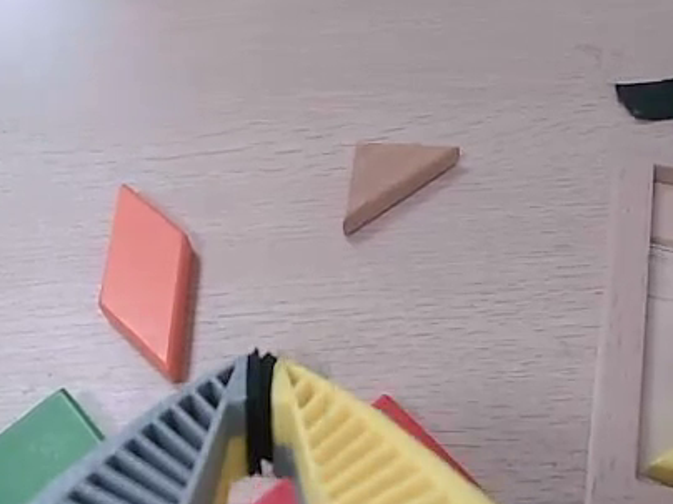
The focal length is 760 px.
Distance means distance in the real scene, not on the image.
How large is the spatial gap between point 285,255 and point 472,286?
5.8 centimetres

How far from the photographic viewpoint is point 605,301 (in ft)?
0.723

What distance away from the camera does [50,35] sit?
309 millimetres

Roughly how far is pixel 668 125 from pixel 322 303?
12.9cm

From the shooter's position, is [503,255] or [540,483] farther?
[503,255]

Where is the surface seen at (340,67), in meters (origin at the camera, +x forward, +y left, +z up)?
(0.286, -0.002, 0.070)

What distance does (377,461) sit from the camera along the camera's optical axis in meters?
0.104

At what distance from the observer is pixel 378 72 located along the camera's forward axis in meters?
0.282

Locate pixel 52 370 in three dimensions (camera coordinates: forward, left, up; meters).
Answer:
(0.222, 0.084, -0.035)

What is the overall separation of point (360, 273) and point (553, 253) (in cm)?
5.8

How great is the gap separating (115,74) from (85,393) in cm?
13.5

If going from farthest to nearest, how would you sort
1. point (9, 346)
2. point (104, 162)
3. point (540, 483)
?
point (104, 162)
point (9, 346)
point (540, 483)

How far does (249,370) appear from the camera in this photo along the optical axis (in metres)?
0.128

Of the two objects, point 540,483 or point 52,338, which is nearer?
point 540,483

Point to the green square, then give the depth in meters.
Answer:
(27,459), 0.198 meters

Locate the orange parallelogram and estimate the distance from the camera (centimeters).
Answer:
(149, 280), 22.7 centimeters

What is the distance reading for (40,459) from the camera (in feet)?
0.648

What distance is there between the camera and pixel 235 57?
294 mm

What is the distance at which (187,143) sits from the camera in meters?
0.269
